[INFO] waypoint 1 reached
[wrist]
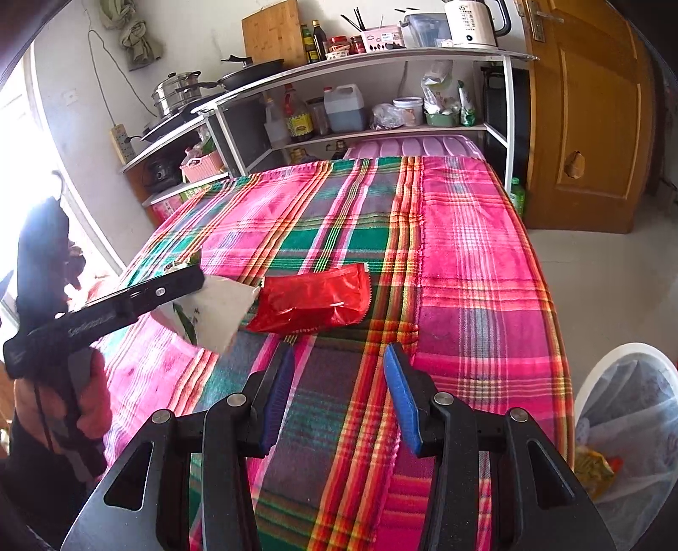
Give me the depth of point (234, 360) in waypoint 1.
About 0.183 m.

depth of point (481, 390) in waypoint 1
That's 0.126 m.

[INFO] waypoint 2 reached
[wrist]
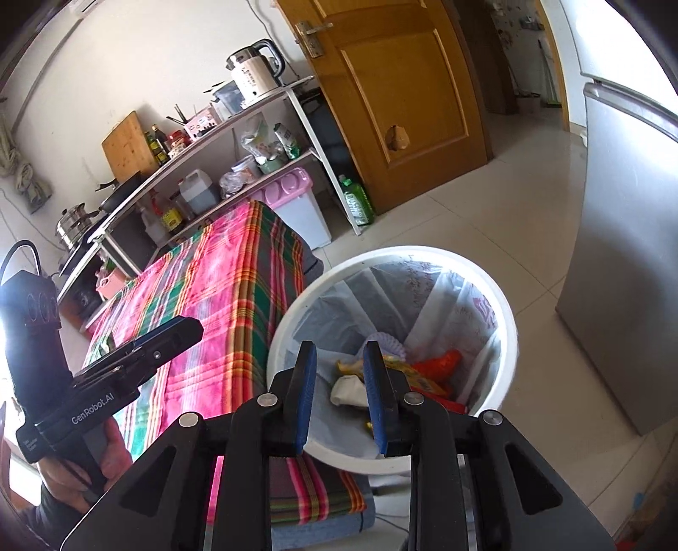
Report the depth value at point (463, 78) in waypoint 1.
0.758 m or so.

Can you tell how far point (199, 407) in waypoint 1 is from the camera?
Somewhere near 0.158 m.

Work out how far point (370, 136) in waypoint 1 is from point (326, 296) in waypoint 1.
It comes to 1.045 m.

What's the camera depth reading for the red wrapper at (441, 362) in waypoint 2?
That's 0.305 m.

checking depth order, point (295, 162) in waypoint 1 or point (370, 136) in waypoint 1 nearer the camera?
Point (370, 136) in waypoint 1 sits closer.

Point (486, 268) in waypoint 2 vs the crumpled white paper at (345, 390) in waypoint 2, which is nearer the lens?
The crumpled white paper at (345, 390) in waypoint 2 sits closer.

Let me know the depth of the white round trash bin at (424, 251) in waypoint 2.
Around 0.283 m.

